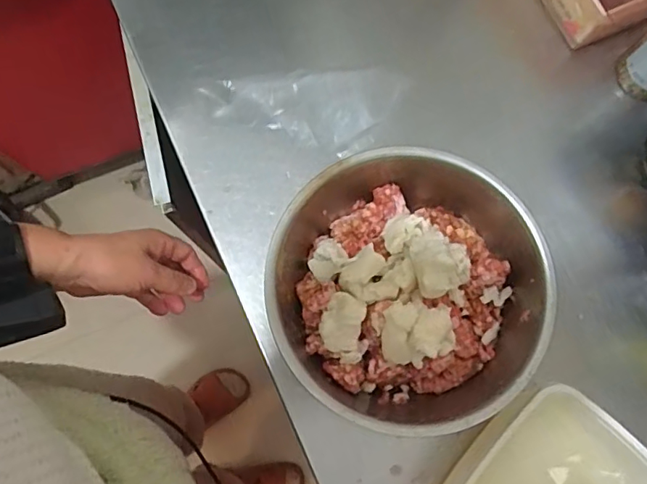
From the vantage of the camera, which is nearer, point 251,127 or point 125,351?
point 251,127

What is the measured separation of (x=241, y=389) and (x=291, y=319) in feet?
2.703

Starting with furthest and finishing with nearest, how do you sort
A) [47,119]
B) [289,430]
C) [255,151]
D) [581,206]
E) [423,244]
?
[289,430], [47,119], [581,206], [255,151], [423,244]

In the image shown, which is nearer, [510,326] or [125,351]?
[510,326]

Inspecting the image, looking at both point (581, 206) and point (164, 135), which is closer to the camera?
point (164, 135)

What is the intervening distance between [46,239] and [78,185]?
1.030 m

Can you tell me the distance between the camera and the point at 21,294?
14.95 inches

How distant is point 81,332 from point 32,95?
60.1cm

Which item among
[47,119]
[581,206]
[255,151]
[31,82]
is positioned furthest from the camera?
[47,119]

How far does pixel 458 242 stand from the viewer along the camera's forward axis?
500 mm

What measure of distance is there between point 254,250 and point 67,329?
926mm

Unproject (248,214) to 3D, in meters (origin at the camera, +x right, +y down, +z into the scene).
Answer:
(-0.082, -0.030, 0.566)

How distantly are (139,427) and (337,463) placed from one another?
0.710 feet

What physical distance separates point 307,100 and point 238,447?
938 millimetres

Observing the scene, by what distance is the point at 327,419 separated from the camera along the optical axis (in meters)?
0.552

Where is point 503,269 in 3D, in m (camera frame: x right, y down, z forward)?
(0.165, 0.025, 0.473)

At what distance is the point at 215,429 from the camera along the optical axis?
1240 millimetres

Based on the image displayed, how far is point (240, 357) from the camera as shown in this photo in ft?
4.153

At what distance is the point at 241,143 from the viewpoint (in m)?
0.577

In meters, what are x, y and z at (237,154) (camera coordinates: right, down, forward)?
(-0.096, -0.098, 0.576)

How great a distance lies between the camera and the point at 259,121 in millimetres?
575

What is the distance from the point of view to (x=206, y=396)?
1.256 m

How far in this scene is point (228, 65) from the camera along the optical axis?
2.167 ft
